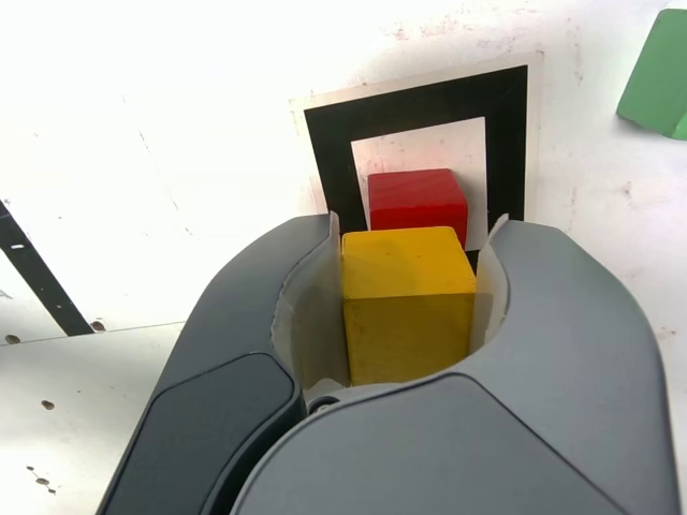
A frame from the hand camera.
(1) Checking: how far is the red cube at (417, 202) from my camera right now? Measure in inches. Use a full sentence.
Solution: The estimated depth of the red cube at (417, 202) from the camera is 6.8 inches.
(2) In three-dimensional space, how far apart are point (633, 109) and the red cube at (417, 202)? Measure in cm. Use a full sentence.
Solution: The 3D distance between point (633, 109) and the red cube at (417, 202) comes to 9.9 centimetres.
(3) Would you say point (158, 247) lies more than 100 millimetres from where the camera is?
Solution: yep
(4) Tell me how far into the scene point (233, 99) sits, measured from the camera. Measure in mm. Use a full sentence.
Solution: The range from the camera to point (233, 99) is 188 millimetres.
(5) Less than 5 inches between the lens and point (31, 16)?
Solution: nope
